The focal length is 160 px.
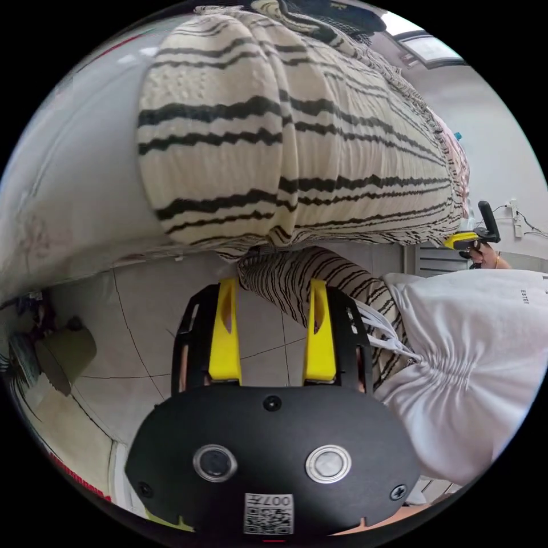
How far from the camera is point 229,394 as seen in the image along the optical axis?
0.047 meters

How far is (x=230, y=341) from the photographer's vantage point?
0.241ft

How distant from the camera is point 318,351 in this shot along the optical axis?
0.229 ft

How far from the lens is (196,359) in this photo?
0.209ft

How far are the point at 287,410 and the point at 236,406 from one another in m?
0.018

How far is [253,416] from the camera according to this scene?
41 millimetres

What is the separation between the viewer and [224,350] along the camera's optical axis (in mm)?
69

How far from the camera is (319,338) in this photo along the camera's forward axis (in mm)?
76

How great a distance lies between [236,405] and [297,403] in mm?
21

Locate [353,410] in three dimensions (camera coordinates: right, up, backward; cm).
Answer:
(2.8, -4.7, -4.2)

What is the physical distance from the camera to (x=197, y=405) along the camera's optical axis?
0.042 metres

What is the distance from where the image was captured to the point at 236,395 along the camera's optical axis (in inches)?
1.86

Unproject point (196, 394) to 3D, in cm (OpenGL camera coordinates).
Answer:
(-2.9, -4.3, -4.6)

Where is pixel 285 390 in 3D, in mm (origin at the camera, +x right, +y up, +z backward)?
(3, -40, -50)
